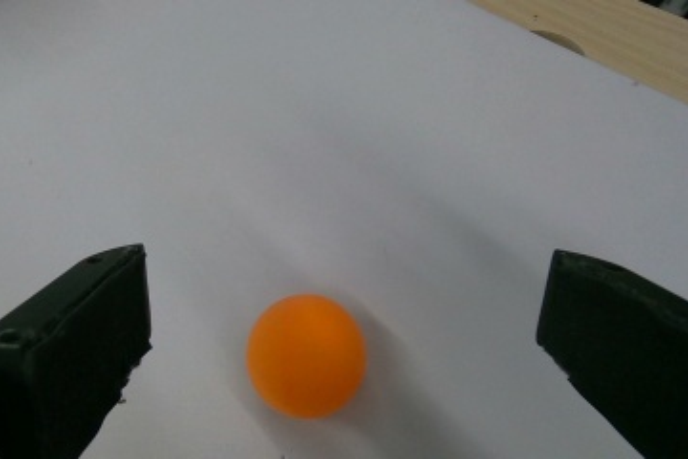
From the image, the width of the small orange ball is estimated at 3.8 cm.
